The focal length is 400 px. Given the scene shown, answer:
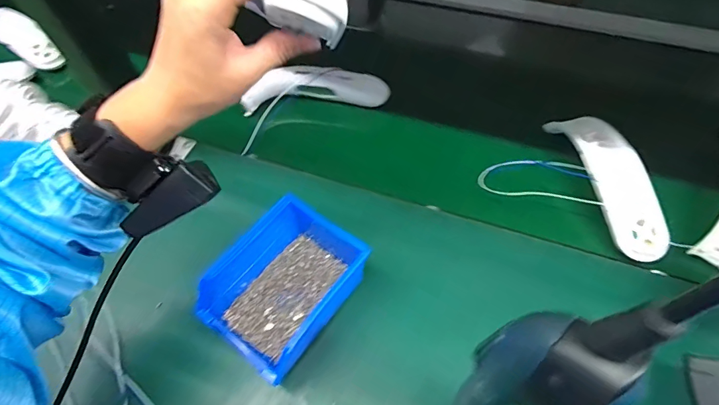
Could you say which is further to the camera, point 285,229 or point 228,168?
point 228,168

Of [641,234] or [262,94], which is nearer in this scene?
[641,234]

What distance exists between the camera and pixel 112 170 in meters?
0.267

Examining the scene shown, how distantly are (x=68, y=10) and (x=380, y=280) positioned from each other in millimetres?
470

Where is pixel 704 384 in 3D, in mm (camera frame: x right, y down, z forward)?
(258, 136, 303)

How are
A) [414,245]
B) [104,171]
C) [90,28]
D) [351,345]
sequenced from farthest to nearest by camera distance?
[90,28] → [414,245] → [351,345] → [104,171]

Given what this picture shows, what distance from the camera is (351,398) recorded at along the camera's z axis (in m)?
0.371

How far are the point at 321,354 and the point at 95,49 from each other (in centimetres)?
50.2

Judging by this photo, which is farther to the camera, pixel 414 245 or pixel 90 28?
pixel 90 28

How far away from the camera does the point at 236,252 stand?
0.375m

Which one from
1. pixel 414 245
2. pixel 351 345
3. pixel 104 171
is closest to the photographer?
pixel 104 171

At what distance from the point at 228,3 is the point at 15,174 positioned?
0.541ft

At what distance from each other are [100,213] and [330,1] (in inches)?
8.23

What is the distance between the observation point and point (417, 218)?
474mm

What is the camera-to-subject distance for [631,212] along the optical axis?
0.428 metres

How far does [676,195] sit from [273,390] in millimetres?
528

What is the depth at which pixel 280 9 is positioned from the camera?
0.233 meters

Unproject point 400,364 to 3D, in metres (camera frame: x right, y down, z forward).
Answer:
(0.039, 0.153, 0.382)

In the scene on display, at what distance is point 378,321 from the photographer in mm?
403

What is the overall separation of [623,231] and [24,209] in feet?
1.682

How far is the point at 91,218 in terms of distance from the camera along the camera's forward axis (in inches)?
10.74

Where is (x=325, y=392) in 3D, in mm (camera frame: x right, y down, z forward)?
(-31, 175, 371)

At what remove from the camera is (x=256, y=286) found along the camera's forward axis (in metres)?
0.414
